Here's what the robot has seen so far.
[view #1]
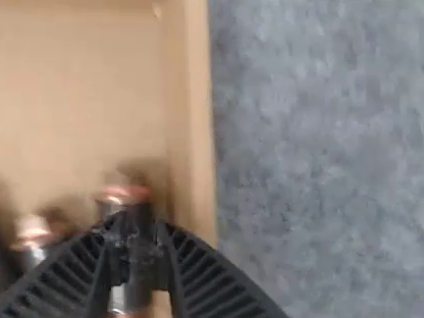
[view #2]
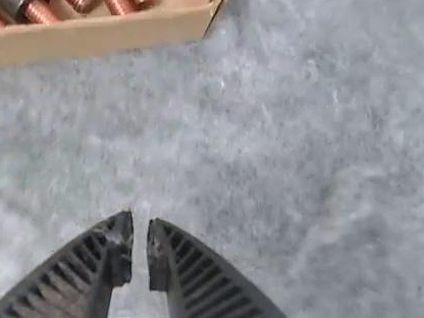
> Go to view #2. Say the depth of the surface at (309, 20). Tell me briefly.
In camera coordinates, the surface at (309, 20) has a depth of 20.8 cm.
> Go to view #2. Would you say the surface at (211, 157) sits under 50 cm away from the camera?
yes
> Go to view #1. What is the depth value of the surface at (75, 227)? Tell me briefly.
The camera sees the surface at (75, 227) at a depth of 15.5 cm.
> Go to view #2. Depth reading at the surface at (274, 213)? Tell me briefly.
The camera is separated from the surface at (274, 213) by 18.7 cm.
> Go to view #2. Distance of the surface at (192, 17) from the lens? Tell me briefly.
The surface at (192, 17) lies at roughly 18.1 cm from the camera.
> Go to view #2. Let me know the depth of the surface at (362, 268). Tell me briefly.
The depth of the surface at (362, 268) is 18.7 cm.
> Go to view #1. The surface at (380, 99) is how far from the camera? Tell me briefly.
Measured from the camera, the surface at (380, 99) is 18.4 cm away.
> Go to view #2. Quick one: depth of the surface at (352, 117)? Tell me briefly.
Seen from the camera, the surface at (352, 117) lies at a depth of 19.9 cm.
